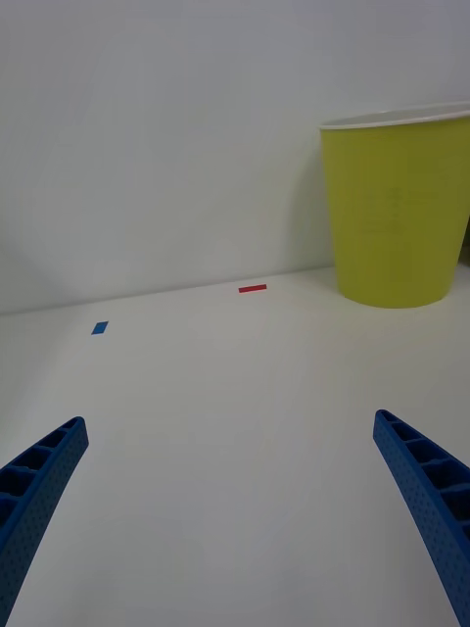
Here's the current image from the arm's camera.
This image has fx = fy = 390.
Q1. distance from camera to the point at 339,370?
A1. around 16.5 inches

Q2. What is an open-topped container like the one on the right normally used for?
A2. holding things

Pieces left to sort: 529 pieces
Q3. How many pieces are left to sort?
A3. 529 pieces

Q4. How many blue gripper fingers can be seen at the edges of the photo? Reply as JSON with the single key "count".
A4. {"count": 2}

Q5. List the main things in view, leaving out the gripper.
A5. yellow-green bin, small red piece, small blue piece, white surface, pale wall

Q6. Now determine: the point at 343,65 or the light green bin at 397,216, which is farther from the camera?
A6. the point at 343,65

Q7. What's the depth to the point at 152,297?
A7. around 26.3 inches

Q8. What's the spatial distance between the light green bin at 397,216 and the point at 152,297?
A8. around 16.1 inches

